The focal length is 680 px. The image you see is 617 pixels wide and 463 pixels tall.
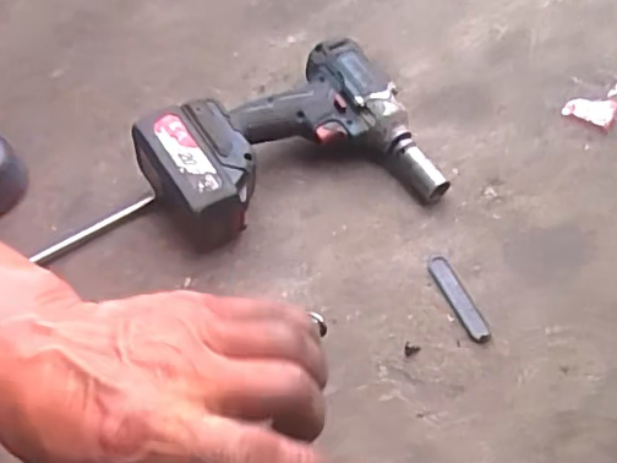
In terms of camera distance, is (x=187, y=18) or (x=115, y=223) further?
(x=187, y=18)

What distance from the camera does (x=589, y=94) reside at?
736 mm

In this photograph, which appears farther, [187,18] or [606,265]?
[187,18]

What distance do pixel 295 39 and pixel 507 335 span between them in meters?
0.450

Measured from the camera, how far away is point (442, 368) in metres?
0.566

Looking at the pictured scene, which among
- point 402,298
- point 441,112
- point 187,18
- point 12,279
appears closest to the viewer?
point 12,279

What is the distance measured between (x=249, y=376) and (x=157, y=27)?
697 millimetres

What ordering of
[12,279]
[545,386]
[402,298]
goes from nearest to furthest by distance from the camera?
1. [12,279]
2. [545,386]
3. [402,298]

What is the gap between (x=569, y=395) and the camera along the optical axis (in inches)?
21.22

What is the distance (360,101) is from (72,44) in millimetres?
426

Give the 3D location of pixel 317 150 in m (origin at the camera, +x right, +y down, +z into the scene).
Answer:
(0.010, -0.080, 0.682)

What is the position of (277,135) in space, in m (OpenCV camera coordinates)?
(-0.029, -0.094, 0.681)

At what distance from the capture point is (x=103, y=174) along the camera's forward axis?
0.713m

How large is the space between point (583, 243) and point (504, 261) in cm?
8.2

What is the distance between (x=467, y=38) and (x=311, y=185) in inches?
11.48

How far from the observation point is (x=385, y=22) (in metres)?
0.819

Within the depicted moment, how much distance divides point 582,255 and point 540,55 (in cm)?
27.9

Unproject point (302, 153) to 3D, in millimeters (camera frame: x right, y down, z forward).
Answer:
(-4, -77, 687)

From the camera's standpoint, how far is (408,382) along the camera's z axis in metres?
0.559

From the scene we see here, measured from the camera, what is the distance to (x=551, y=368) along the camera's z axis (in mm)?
554

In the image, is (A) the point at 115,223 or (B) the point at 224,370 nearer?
(B) the point at 224,370

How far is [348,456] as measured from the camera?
0.527 metres

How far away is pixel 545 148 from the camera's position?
27.40 inches
